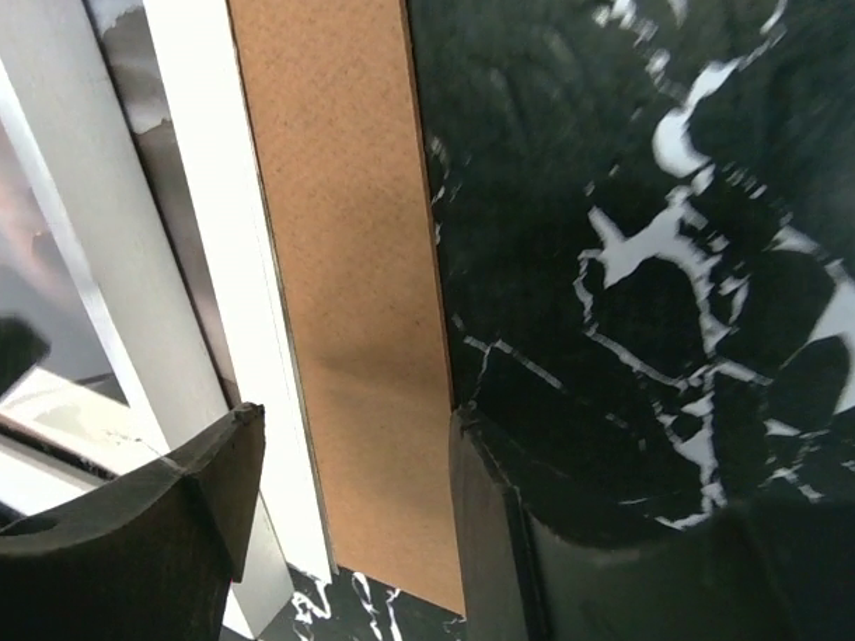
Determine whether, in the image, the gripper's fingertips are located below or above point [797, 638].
In the image, the gripper's fingertips are above point [797, 638].
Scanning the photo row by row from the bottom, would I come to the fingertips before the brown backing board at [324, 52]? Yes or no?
Yes.
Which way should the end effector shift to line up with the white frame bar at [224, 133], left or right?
Left, I think.
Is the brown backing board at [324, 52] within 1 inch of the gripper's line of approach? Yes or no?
no
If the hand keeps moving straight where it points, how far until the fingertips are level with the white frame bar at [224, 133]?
The white frame bar at [224, 133]: 1.8 inches.
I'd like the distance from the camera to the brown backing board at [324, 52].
Close to 4.7 inches.
